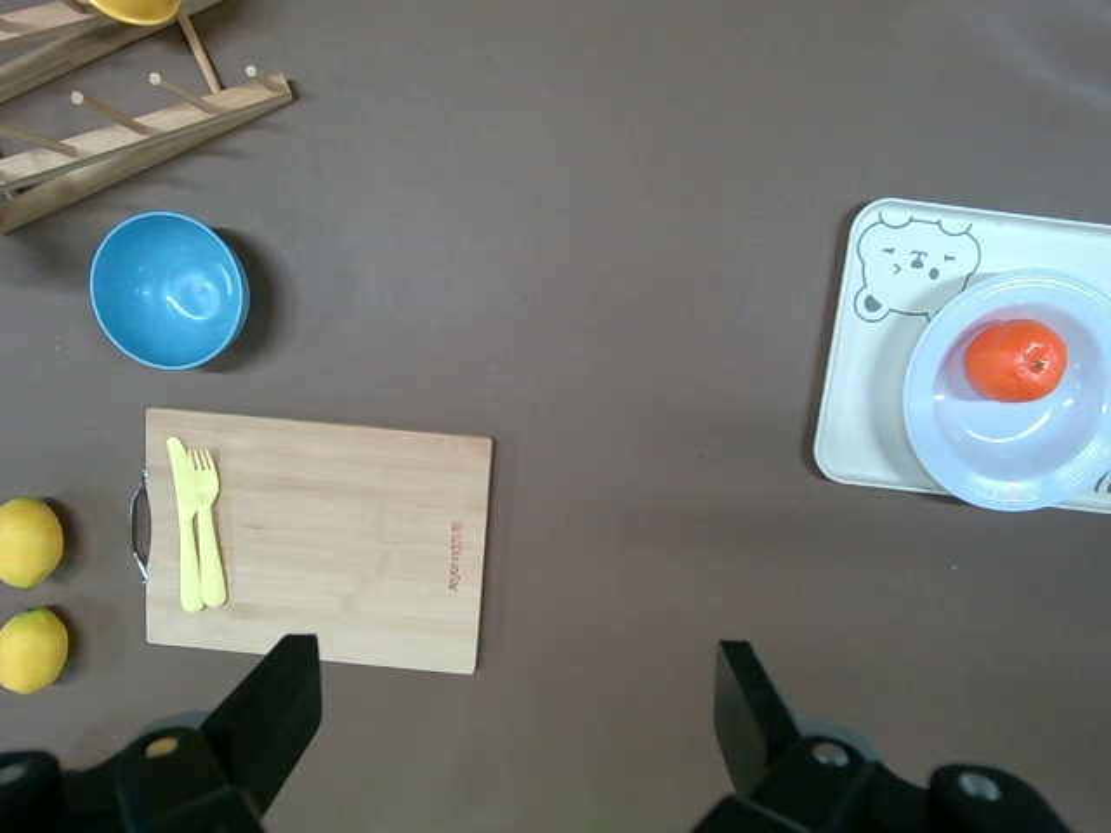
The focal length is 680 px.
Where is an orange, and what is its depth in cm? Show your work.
Position in the image: (1016, 361)
Opposite edges: (1016, 320), (1016, 401)
Apparent size = 401 − 320 = 81 px
Actual size ≈ 7.1 cm
Depth = focal length × actual size ÷ apparent size = 680 × 7.1 ÷ 81 = 59.6 cm
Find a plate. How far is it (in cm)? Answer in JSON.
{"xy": [1005, 478], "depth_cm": 64.0}
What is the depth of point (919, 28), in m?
0.593
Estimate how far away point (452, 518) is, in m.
0.645
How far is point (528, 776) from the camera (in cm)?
69.3
